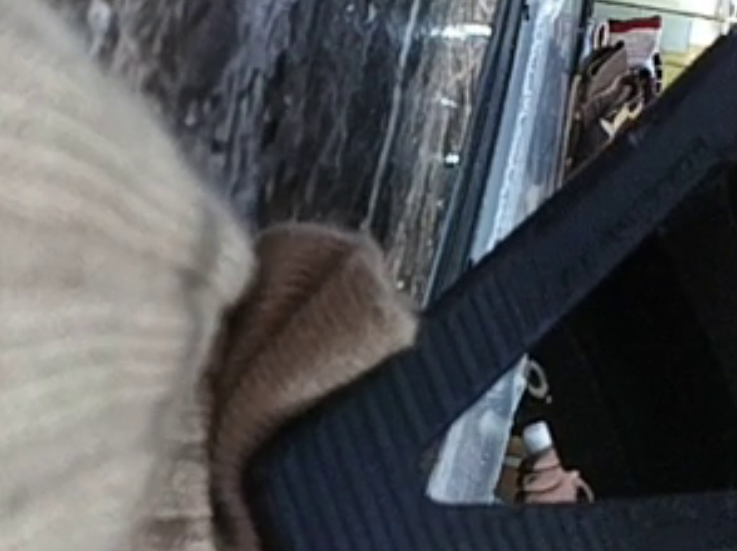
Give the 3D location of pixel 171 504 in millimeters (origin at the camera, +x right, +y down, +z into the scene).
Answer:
(-17, 20, 73)

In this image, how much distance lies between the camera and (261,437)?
0.256ft

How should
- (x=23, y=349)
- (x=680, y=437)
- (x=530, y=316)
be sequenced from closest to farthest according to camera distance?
(x=23, y=349), (x=530, y=316), (x=680, y=437)

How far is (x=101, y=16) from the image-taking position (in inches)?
2.43

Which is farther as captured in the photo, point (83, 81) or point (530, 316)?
point (530, 316)

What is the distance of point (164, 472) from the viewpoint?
0.236 feet

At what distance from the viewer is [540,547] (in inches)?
2.96

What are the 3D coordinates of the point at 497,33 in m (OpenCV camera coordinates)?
(0.041, -0.074, 0.258)

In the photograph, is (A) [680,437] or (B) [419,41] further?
(B) [419,41]

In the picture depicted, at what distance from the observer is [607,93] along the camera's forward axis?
0.667 metres

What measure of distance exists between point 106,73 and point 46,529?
0.114 ft

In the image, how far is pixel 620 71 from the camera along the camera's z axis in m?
0.680

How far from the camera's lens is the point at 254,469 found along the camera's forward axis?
2.99 inches

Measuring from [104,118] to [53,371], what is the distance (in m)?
0.019

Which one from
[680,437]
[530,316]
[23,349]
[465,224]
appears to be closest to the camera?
[23,349]

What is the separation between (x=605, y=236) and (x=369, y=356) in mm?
27

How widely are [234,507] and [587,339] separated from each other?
6.2cm

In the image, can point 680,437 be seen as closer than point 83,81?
No

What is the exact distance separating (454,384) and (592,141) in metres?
0.626

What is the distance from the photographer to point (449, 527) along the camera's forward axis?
0.075 m

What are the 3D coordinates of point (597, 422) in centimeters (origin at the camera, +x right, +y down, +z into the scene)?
(3.3, 2.1, 11.9)

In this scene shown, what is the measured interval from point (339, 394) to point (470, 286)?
0.054 feet

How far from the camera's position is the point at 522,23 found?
1.038 ft
